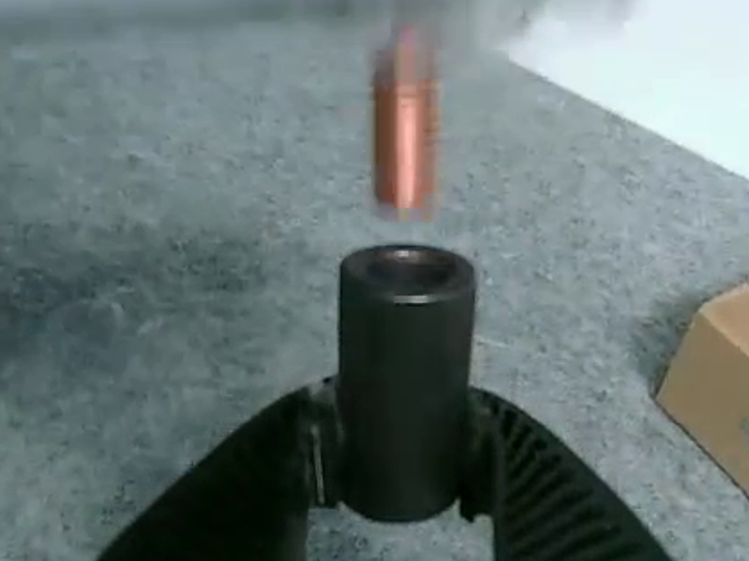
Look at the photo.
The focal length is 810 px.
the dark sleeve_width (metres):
0.02
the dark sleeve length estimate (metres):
0.04
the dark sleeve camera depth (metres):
0.11
